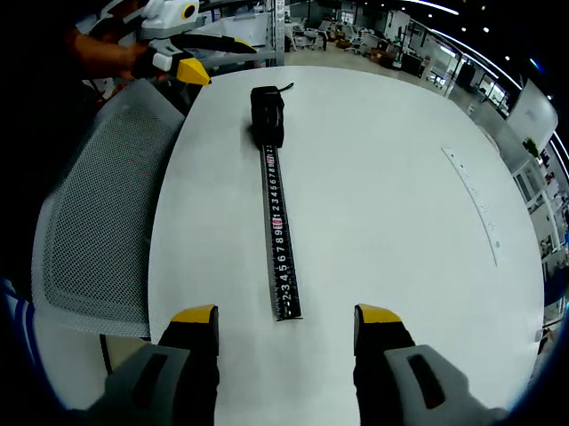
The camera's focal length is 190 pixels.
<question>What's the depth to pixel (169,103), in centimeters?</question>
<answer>29.5 cm</answer>
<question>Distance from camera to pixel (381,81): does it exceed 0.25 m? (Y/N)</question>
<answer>Y</answer>
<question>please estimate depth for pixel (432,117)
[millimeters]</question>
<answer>376 mm</answer>
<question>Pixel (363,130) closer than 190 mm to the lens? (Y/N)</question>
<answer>N</answer>
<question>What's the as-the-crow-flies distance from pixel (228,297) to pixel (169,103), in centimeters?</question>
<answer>41.1 cm</answer>
